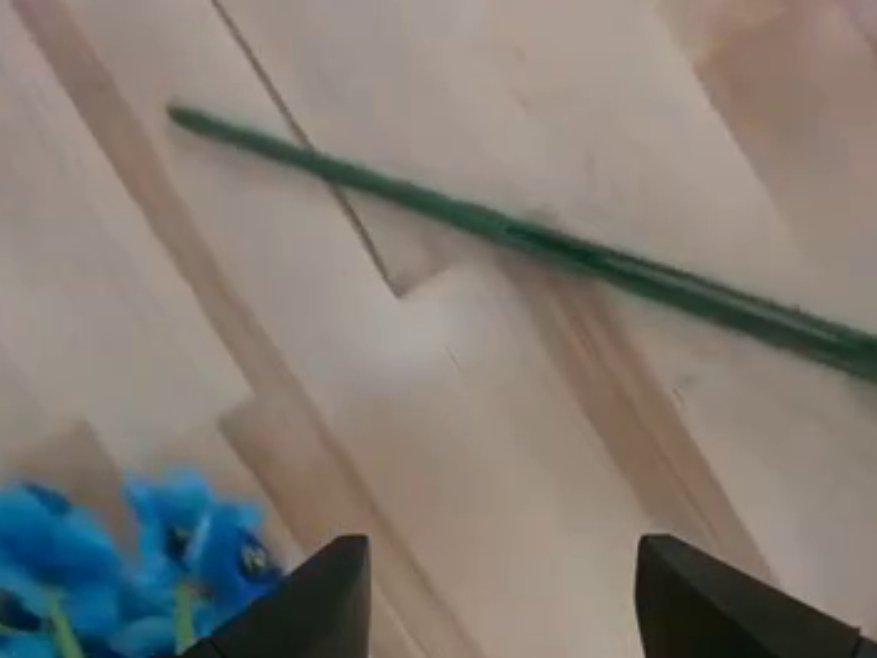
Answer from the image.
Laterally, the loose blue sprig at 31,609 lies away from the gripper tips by 102 mm to the left.
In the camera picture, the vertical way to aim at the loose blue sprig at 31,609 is down.
